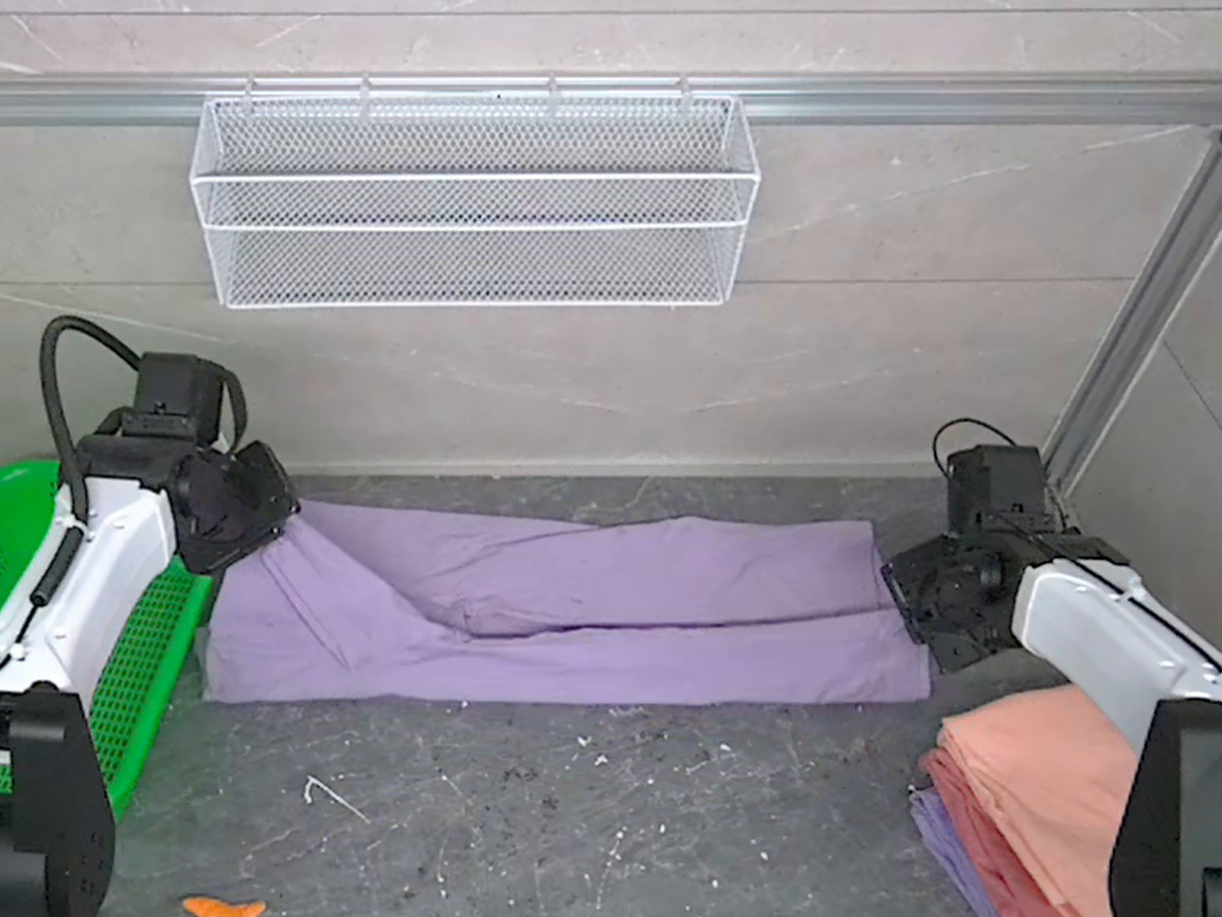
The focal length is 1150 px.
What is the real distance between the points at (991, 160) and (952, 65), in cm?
10.4
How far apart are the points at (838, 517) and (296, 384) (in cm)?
57.2
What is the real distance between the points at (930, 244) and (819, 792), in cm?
51.0
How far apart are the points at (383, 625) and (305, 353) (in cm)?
31.9
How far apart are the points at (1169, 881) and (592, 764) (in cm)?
52.3
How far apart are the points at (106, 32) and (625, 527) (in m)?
0.637
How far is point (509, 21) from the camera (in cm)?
89.5
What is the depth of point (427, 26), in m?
0.900
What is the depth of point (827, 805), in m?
0.985
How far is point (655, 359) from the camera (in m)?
1.151
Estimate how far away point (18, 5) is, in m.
0.886
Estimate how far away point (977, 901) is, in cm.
91.3
